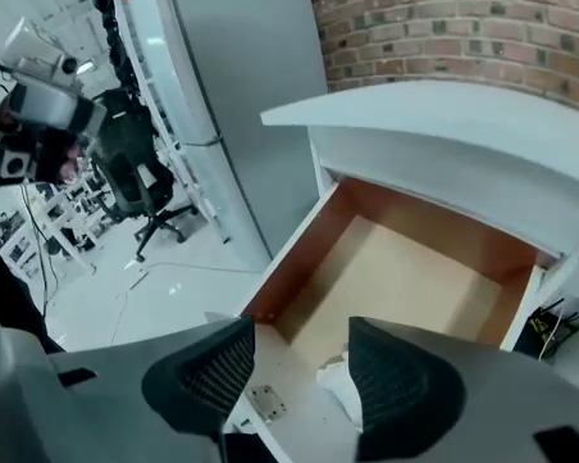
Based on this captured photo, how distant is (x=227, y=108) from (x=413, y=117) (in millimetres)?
572

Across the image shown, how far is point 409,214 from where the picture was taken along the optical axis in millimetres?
257

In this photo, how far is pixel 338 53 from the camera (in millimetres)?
608

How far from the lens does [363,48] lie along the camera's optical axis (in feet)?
1.728

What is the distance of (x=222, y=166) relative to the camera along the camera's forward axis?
580 mm

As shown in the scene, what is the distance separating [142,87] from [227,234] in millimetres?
854

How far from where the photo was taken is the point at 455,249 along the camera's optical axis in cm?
22.7

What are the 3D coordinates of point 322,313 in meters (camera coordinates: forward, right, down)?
(0.326, 0.057, 0.145)

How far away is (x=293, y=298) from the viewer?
362mm

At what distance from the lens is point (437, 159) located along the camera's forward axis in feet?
0.444

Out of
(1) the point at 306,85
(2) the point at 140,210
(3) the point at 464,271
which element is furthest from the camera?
(2) the point at 140,210

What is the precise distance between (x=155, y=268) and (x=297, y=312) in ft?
4.039

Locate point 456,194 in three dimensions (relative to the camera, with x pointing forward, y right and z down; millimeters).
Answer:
(141, 153, -32)

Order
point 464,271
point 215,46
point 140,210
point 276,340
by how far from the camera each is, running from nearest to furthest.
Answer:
1. point 464,271
2. point 276,340
3. point 215,46
4. point 140,210

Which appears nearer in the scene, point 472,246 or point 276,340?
point 472,246

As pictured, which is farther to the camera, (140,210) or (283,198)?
(140,210)

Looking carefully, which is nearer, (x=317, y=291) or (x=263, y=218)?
(x=317, y=291)

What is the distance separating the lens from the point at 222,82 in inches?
18.15

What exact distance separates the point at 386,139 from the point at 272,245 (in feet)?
2.440

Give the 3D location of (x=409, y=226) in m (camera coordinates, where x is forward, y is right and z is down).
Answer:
(0.276, 0.189, -0.006)

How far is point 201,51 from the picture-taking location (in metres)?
0.383

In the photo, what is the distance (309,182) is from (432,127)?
31.50 inches

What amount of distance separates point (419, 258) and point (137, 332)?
1338 millimetres
